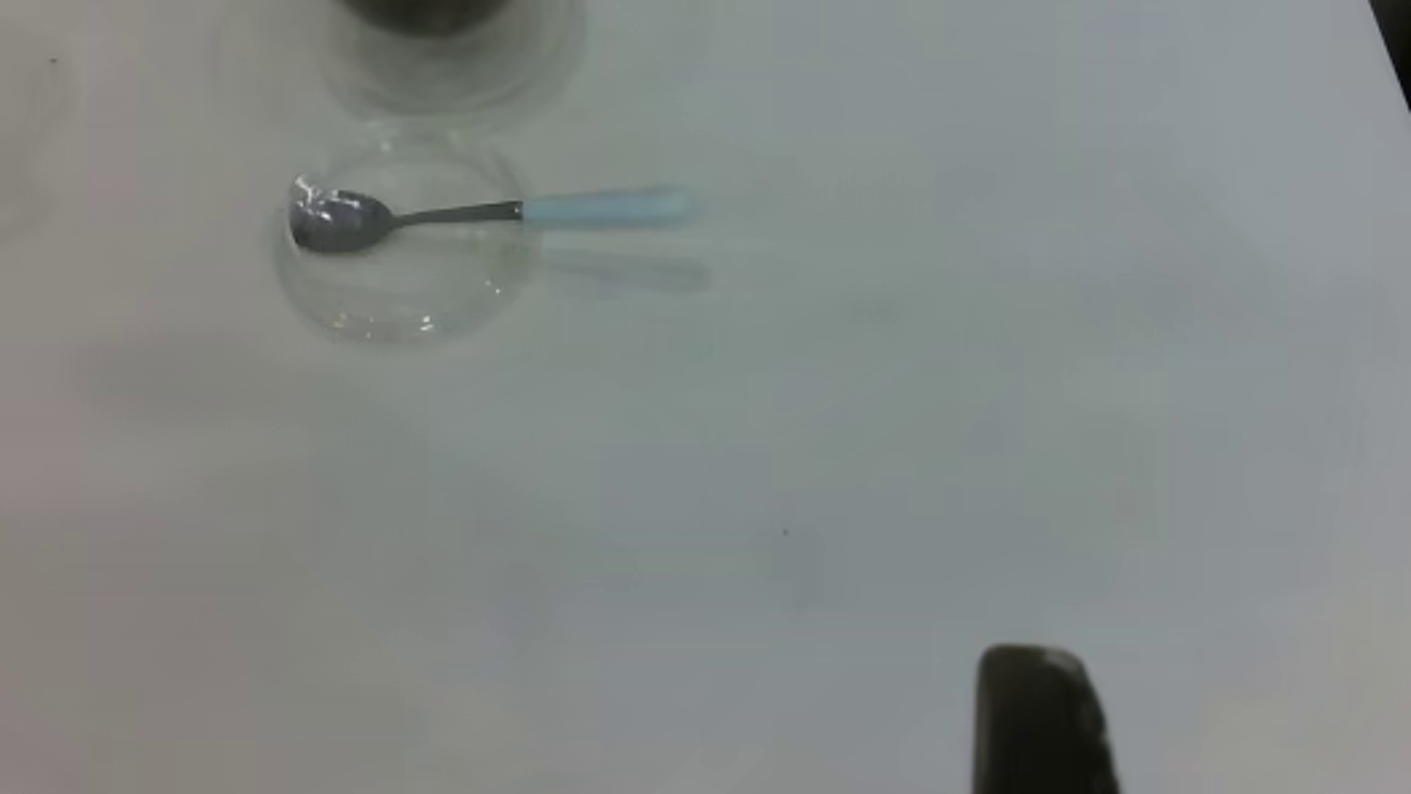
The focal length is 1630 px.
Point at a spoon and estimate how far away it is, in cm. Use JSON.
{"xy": [333, 221], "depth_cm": 56.2}
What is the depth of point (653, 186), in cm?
57.3
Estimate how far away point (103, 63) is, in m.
0.608
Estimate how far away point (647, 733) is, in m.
0.473
